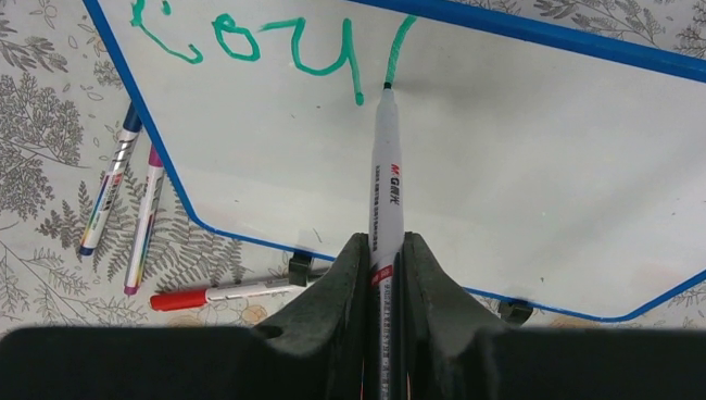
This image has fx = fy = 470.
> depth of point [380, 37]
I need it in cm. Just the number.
16
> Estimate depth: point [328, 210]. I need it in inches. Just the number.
11
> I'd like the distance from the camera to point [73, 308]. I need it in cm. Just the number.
38
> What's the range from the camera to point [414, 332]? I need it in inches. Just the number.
3
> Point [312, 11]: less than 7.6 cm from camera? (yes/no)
no
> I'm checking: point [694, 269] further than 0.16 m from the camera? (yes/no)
yes
